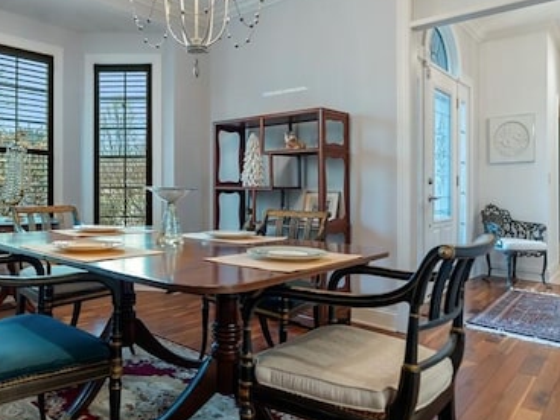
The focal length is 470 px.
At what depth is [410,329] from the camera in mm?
1212

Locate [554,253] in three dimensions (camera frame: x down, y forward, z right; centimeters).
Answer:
(46, 594, 301)

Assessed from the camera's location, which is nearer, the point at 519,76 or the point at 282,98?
the point at 282,98

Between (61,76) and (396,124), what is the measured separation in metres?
2.97

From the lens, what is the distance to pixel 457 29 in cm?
506

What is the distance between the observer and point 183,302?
393 centimetres

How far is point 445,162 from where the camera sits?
15.7 feet

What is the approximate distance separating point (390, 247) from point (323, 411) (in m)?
2.34

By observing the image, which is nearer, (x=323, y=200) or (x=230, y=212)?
(x=323, y=200)

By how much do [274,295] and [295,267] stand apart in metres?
0.16

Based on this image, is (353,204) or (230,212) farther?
(230,212)

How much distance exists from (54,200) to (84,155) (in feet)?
1.72

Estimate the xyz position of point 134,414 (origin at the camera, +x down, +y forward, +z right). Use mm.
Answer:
(877, 1990, -629)

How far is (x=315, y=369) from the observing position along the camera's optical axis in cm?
137

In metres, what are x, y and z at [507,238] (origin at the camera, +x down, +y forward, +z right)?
(0.28, 5.59, 2.39)

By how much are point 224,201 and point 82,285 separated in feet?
7.17

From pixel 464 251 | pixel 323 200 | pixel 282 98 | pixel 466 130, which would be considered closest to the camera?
pixel 464 251

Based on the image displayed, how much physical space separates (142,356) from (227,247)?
103 cm

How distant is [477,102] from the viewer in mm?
5804

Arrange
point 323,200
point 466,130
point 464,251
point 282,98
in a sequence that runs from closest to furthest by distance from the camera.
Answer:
point 464,251 → point 323,200 → point 282,98 → point 466,130

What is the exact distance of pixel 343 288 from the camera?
336 cm

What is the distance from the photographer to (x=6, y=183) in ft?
11.9

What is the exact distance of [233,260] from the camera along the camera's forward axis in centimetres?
169
